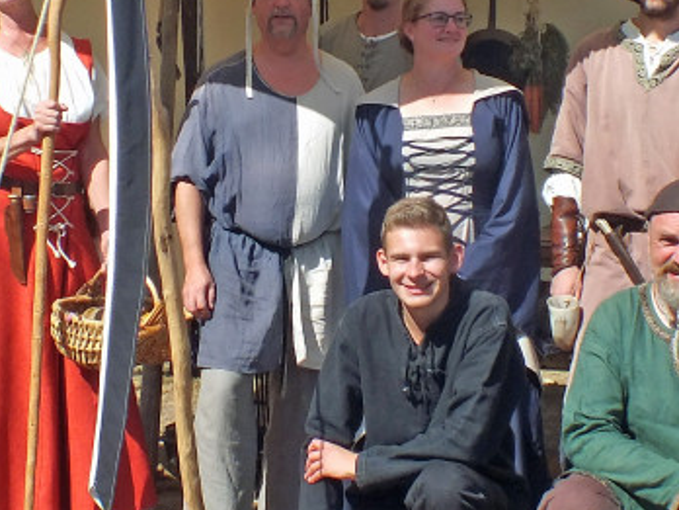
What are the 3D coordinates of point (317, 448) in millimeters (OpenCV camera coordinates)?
(-48, 412, 3364)

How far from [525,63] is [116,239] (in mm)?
2848

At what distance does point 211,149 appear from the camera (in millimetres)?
3914

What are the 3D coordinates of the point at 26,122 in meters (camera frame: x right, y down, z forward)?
(-0.78, -0.33, 3.90)

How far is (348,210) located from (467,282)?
38 centimetres

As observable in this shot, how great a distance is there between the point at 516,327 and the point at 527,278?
135 millimetres

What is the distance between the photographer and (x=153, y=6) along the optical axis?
604 cm

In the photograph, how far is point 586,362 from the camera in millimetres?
3275

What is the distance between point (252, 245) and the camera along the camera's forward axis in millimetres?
3868

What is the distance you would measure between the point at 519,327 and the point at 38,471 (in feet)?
4.08

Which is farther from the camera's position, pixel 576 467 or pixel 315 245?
pixel 315 245

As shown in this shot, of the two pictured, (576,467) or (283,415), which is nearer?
(576,467)

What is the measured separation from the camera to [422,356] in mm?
3371

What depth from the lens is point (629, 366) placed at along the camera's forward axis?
326 centimetres

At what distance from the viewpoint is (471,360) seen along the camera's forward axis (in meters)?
3.34

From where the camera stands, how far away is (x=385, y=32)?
472 cm

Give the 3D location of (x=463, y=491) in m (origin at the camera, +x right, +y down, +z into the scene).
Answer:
(0.26, 0.49, 3.25)

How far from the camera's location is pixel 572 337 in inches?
145

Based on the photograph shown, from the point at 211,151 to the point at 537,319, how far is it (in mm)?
903

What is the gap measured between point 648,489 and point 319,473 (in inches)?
27.2

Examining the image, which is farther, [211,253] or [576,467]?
[211,253]
